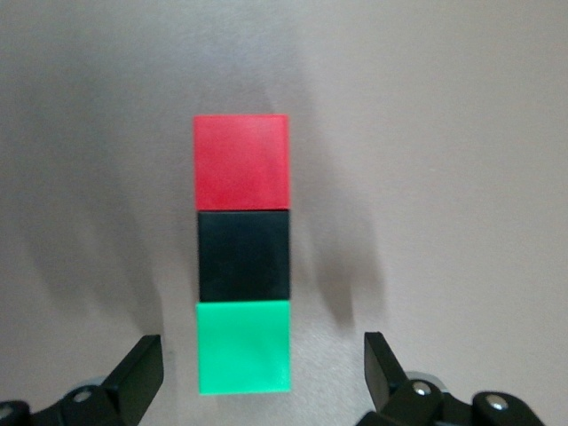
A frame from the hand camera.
The span of the black cube at pixel column 244, row 256 from edge to edge is 32 millimetres.
The green cube at pixel column 244, row 347 has a depth from the camera of 125 millimetres.
In the real scene, the red cube at pixel column 242, row 161 and the green cube at pixel column 244, row 347 are separated by 67 millimetres, point to point.
